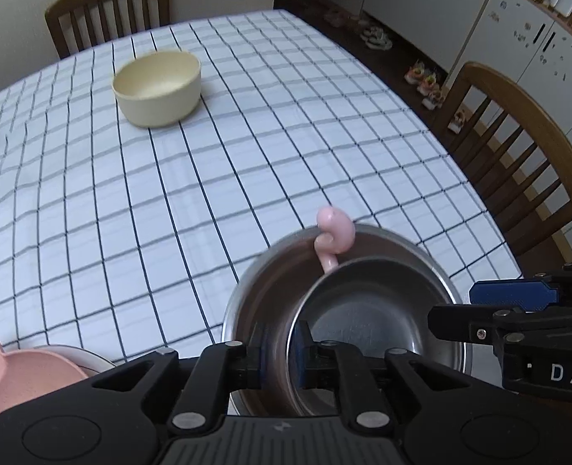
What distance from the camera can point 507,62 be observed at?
126.4 centimetres

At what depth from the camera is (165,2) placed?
0.850 m

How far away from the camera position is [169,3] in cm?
89.7

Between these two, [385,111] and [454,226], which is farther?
[385,111]

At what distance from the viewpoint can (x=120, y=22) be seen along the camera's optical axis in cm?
85.9

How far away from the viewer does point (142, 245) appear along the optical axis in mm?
273

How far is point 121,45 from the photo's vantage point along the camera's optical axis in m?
0.451

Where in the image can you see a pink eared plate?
[13, 376]

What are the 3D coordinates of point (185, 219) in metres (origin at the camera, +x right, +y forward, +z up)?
(-0.097, 0.292, 0.013)

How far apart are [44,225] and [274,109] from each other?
1.021ft

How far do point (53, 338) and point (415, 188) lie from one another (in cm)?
41.7

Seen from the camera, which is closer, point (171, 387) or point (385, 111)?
point (171, 387)

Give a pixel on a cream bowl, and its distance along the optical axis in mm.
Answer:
(157,88), 378 mm

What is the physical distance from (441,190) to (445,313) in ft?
0.820

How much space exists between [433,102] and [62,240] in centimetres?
203.3

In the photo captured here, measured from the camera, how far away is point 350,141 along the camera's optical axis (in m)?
0.373

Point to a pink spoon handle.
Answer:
(333,236)

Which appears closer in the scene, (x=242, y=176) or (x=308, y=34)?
(x=242, y=176)

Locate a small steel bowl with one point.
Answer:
[373, 314]

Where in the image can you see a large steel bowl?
(268, 276)

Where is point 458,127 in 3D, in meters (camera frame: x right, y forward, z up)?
(1.039, 1.612, 0.646)

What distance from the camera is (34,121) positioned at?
0.342 m
